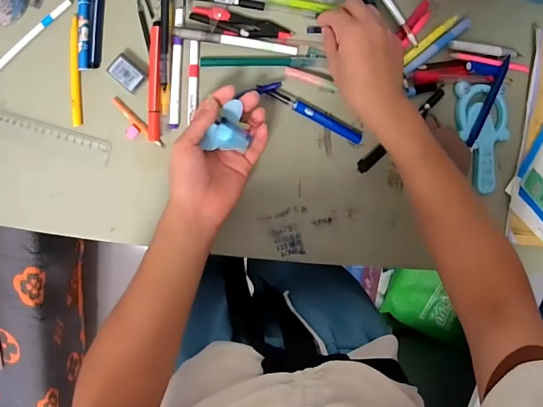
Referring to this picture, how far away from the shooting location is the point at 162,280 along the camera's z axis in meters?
0.36

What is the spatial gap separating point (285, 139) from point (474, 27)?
27.5cm

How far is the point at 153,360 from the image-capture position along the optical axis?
0.34 m

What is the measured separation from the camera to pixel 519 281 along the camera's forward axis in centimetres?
31.8

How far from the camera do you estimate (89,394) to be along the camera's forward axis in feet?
1.00

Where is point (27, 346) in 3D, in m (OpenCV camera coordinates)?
(-0.506, 0.301, 0.759)

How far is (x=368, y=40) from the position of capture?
1.178 ft

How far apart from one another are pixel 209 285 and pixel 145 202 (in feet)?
0.73

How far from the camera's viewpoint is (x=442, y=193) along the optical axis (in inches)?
13.65

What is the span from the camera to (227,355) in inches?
15.96

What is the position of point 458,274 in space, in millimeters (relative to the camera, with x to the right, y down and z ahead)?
(158, 61, 340)

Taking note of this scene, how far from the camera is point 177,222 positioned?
37.8cm

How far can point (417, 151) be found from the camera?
357 mm

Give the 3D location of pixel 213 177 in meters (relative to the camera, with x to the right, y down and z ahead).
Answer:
(-0.054, -0.024, 0.400)

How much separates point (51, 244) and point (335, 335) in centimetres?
62.5
